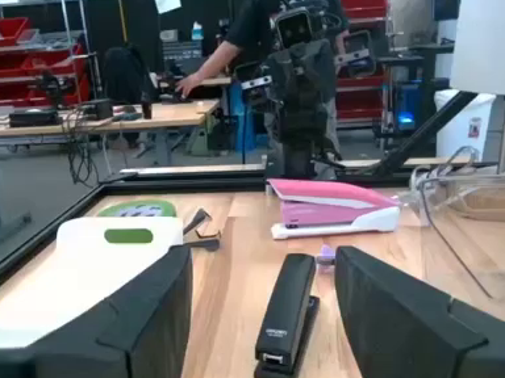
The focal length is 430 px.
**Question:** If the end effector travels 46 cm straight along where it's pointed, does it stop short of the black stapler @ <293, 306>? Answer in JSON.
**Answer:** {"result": false}

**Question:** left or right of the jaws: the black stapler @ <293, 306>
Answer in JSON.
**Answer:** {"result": "right"}

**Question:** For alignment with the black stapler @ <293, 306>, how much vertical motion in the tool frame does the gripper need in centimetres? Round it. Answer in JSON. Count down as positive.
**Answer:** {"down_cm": 15}

